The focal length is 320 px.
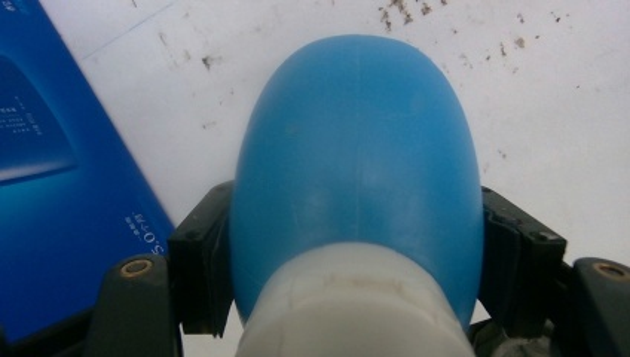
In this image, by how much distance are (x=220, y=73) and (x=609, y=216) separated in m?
0.279

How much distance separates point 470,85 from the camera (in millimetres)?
202

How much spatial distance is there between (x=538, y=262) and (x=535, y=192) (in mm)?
175

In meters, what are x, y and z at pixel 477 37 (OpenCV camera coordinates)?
(0.098, -0.085, 0.194)

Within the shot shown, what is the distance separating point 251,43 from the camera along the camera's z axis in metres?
0.207

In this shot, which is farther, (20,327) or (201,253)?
(20,327)

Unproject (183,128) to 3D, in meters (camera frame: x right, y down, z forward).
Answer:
(-0.093, -0.035, 0.226)

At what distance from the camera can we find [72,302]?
0.158 metres

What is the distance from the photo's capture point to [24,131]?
16.6 cm

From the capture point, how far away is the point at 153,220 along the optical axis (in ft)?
0.748

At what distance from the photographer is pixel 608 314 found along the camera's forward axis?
0.182 ft

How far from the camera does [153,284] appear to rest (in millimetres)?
62

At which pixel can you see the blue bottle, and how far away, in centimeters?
[357,170], 7.2 centimeters

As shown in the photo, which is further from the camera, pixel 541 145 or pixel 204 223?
pixel 541 145

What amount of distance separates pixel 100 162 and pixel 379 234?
20.4 cm

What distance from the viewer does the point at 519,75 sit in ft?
0.649

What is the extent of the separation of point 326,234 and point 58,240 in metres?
0.163

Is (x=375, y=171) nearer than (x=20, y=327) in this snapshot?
Yes
